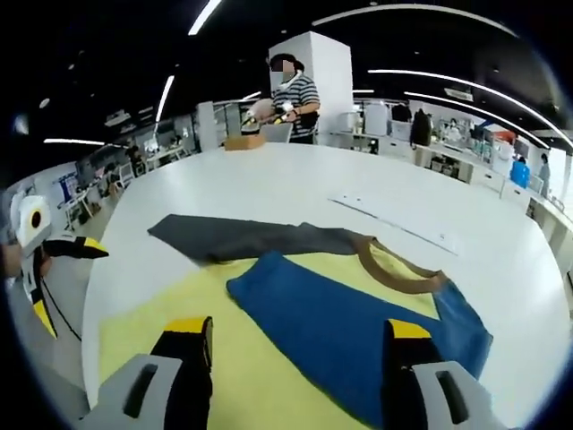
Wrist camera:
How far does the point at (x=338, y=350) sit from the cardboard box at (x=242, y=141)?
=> It comes to 1.354 m.
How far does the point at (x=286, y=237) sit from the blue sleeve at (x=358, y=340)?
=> It comes to 0.187 m.
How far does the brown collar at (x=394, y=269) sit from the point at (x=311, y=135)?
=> It comes to 1.493 m.
